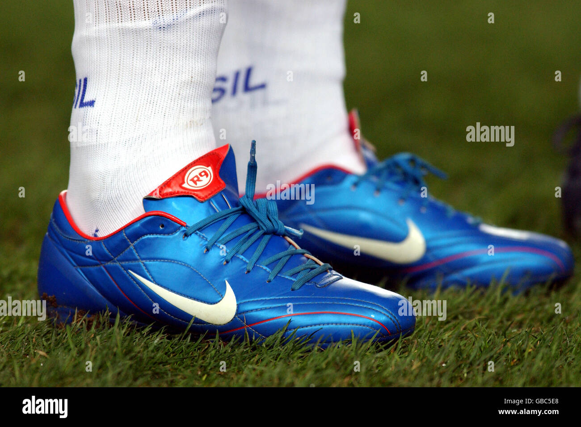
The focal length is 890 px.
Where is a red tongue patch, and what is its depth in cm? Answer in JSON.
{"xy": [195, 178], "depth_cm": 69.0}
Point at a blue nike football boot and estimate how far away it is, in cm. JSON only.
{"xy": [209, 266], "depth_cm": 68.1}
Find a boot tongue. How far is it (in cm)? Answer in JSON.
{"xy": [199, 188], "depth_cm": 68.9}
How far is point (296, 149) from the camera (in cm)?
87.0
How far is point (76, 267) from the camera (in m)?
0.71
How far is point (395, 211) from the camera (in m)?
0.87
